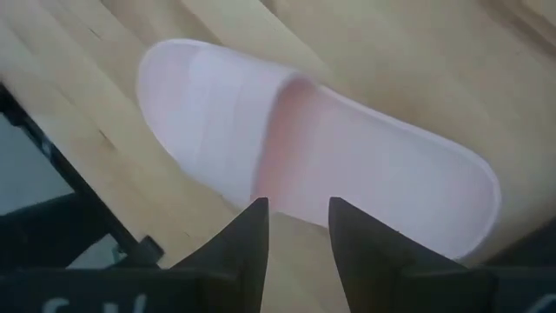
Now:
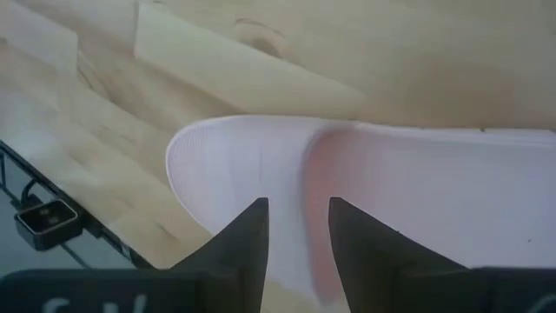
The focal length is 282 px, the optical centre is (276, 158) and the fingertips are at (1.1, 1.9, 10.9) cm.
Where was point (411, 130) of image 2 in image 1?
[356, 106]
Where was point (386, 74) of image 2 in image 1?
[350, 58]
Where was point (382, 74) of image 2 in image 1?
[348, 57]
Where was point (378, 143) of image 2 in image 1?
[329, 107]
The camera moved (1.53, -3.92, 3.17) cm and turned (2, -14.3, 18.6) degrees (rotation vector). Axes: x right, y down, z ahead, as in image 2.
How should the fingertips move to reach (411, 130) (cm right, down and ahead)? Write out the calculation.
Same point in image 1: (356, 106)
Lens distortion: small
Without the rotation = (356, 106) rotated by (-2, 14.3, -18.6) degrees = (415, 74)
Disparity in y = 74 - 130 = -56 px
Pixels from centre = 74 - 158 = -84 px
Depth = (focal length × move down - pixels from centre × move ahead) / disparity = (282 × (-3.92) - (-84) × 3.17) / (-56) = (-1105.44 - (-266.28)) / (-56) = -839.16 / (-56) = 15.0 cm
Right of the camera = (x - centre x) × depth / focal length = (411 - 276) × 15.0 / 282 = 7.2 cm
Down from the camera = (y - centre y) × depth / focal length = (130 - 158) × 15.0 / 282 = -1.5 cm
Offset = (right, down, depth) - fingertips = (7.2, -1.5, 15.0) - (1.1, 1.9, 10.9) = (6.1, -3.4, 4.1) cm
Would the fingertips close on that exact spot? no
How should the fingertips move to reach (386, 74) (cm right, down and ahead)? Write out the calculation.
Same point in image 1: (350, 58)
Lens distortion: small
Without the rotation = (350, 58) rotated by (-2, 14.3, -18.6) degrees = (390, 29)
Disparity in y = 29 - 74 = -45 px
Pixels from centre = 29 - 158 = -129 px
Depth = (focal length × move down - pixels from centre × move ahead) / disparity = (282 × (-3.92) - (-129) × 3.17) / (-45) = (-1105.44 - (-408.93)) / (-45) = -696.51 / (-45) = 15.5 cm
Right of the camera = (x - centre x) × depth / focal length = (386 - 276) × 15.5 / 282 = 6.0 cm
Down from the camera = (y - centre y) × depth / focal length = (74 - 158) × 15.5 / 282 = -4.6 cm
Offset = (right, down, depth) - fingertips = (6.0, -4.6, 15.5) - (1.1, 1.9, 10.9) = (4.9, -6.5, 4.6) cm
Would the fingertips close on that exact spot? no
